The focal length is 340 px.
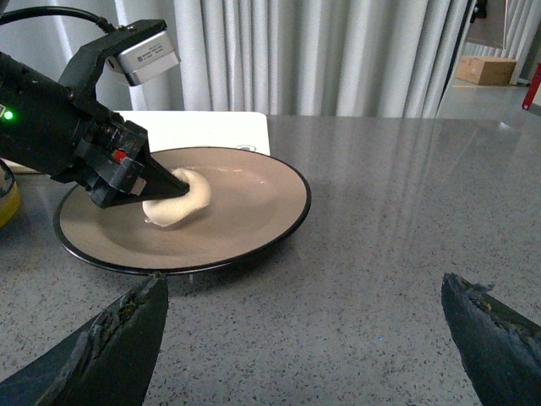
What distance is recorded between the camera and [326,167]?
485mm

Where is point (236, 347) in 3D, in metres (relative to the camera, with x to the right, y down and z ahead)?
(-0.023, 0.093, 0.224)

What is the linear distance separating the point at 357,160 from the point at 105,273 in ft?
1.241

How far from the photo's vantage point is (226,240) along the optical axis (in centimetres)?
30.1

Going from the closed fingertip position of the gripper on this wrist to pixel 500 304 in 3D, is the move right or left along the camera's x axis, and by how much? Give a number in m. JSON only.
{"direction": "right", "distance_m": 0.050}

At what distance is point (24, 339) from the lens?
0.227 meters

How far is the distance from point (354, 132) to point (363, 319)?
1.481 ft

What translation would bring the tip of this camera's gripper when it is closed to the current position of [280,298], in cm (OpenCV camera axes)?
(-0.1, 4.8, 16.1)

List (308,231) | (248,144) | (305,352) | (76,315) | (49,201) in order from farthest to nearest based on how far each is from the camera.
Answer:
(248,144) → (49,201) → (308,231) → (76,315) → (305,352)

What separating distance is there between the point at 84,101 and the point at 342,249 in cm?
24.2

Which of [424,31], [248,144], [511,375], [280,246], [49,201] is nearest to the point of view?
[511,375]

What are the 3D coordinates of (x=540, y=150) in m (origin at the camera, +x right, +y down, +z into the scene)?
(0.453, -0.095, 0.559)

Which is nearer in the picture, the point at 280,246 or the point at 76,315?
the point at 76,315

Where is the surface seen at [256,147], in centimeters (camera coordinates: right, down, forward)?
(-2.3, -9.7, 54.5)

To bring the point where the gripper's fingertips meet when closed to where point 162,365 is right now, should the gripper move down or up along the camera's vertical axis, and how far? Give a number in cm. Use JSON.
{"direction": "down", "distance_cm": 7.8}

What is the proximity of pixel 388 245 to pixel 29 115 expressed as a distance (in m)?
0.304

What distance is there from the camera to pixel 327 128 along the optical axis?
0.646 meters

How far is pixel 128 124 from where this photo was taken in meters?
0.249

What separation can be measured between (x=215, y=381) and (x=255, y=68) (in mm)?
611

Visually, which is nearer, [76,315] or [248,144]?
[76,315]

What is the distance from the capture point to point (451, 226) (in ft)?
1.170

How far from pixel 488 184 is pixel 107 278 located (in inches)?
18.39

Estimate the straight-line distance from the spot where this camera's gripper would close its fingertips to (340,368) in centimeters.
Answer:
14.1

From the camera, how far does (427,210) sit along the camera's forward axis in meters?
0.386

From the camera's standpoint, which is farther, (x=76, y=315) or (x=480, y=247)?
(x=480, y=247)

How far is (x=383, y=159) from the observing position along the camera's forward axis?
0.518 m

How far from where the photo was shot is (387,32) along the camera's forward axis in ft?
2.207
